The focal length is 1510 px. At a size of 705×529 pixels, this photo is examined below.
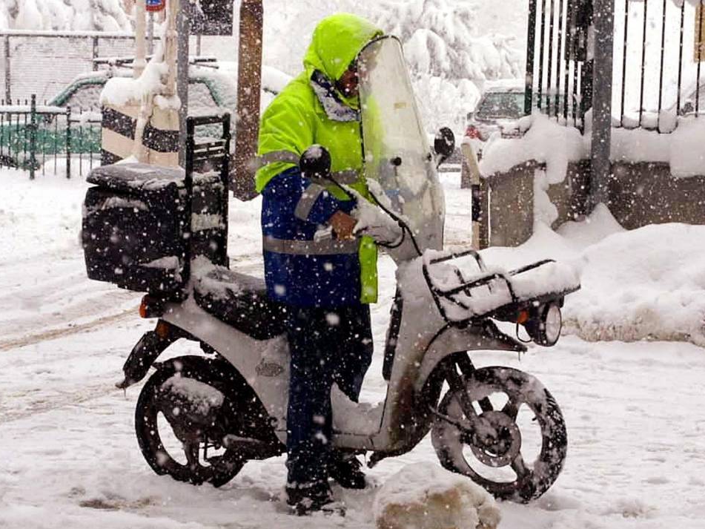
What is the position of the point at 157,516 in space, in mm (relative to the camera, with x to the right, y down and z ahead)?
(-762, 983, 5896)

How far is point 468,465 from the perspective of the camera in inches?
242

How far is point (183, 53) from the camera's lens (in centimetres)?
1729

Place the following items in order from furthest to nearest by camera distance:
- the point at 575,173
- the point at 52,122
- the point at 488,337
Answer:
1. the point at 52,122
2. the point at 575,173
3. the point at 488,337

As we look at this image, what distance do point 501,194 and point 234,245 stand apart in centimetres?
424

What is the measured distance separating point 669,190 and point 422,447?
4.51 meters

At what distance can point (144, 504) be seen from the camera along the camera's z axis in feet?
19.8

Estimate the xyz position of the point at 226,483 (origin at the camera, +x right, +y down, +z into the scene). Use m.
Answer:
(-0.54, 0.94, 6.46)

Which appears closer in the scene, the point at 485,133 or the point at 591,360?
the point at 591,360

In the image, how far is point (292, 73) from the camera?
140 ft

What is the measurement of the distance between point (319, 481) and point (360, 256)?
0.91 m

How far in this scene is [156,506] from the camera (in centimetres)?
604

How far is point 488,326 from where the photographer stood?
18.8 ft

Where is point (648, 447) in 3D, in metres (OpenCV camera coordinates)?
(1.40, 0.87, 7.20)

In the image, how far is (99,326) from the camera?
1048cm

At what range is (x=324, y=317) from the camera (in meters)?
5.96

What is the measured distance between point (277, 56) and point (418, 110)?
39171 millimetres

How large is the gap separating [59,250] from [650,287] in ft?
20.8

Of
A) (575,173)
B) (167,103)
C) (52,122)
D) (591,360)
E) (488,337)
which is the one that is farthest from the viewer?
(52,122)

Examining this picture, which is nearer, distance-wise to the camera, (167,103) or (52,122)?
(167,103)

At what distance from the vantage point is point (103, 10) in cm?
4165

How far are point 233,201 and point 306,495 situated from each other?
12705 mm

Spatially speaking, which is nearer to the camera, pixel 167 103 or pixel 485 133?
pixel 167 103
